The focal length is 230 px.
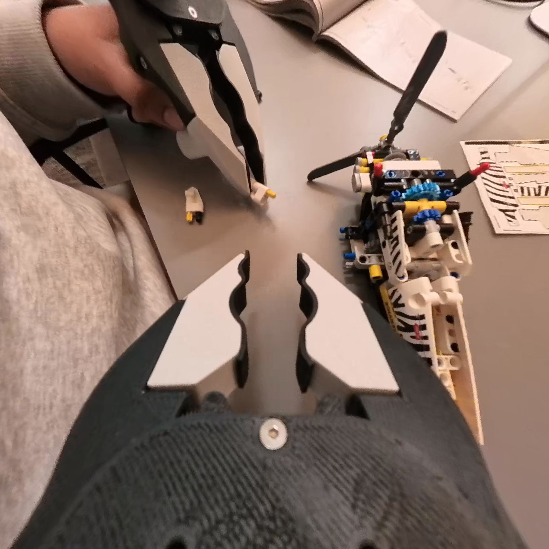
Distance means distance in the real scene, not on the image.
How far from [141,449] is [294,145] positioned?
9.91 inches

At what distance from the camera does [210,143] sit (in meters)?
0.166

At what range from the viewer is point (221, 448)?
0.156ft

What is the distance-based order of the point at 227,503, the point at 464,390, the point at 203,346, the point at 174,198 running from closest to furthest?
1. the point at 227,503
2. the point at 203,346
3. the point at 464,390
4. the point at 174,198

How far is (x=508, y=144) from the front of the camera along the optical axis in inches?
9.02

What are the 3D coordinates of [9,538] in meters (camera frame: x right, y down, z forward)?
(-0.110, 0.110, 0.096)

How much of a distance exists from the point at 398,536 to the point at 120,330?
0.535 ft

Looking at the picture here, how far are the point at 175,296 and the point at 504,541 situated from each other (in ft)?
0.650

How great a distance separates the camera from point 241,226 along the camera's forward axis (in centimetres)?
20.3

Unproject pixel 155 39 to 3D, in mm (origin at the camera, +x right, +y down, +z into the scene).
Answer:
(-71, -140, 137)

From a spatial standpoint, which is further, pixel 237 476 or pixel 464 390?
pixel 464 390

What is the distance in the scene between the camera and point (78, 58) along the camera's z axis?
0.172 m

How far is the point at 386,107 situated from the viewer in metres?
0.247

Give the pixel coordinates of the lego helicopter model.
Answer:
(410, 252)

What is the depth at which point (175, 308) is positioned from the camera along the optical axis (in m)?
0.089

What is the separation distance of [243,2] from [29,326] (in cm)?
44.1

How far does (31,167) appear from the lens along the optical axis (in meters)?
0.154

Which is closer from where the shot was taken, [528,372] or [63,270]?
[63,270]
